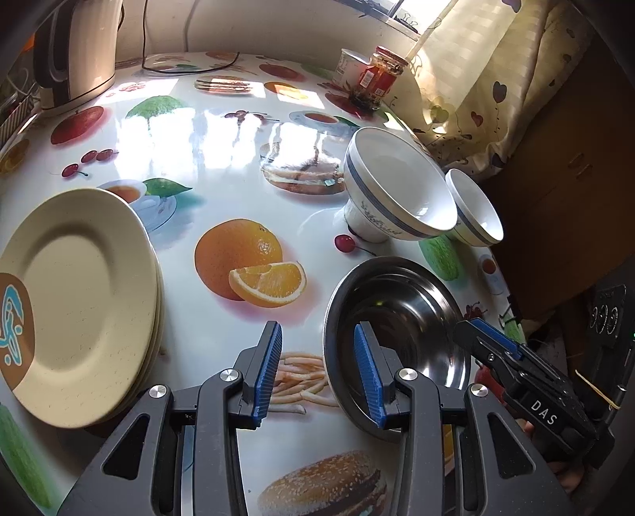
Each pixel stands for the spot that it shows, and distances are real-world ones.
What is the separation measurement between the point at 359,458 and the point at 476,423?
0.124 metres

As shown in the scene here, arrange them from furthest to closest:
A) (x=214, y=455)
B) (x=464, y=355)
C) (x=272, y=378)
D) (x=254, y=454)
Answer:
(x=464, y=355) → (x=254, y=454) → (x=272, y=378) → (x=214, y=455)

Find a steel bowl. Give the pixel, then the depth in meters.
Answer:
(400, 318), 0.184 meters

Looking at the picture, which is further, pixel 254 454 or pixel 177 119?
pixel 177 119

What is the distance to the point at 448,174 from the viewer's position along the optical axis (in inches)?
9.78

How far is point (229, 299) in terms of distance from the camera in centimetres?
15.2

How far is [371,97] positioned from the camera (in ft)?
1.204

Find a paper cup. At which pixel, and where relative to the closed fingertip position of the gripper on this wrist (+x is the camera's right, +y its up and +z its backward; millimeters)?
(349, 68), offset (69, 438, -241)

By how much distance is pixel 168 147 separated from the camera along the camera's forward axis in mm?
186

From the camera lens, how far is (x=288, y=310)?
165 mm

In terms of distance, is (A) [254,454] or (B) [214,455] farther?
(A) [254,454]

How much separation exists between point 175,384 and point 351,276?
128 mm

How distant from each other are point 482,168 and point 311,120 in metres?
0.531

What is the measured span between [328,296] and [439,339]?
0.097 metres

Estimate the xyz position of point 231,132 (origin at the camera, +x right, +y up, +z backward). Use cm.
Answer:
(-9.1, 14.5, -22.6)

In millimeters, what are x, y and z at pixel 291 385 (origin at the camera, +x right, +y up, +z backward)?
(-15, -76, -142)

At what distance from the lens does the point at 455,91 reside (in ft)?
1.335

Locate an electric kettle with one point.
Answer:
(76,52)

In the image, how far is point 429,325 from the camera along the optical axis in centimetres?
17.8

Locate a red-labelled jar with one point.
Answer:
[380,76]

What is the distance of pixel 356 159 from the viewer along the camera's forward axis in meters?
0.155
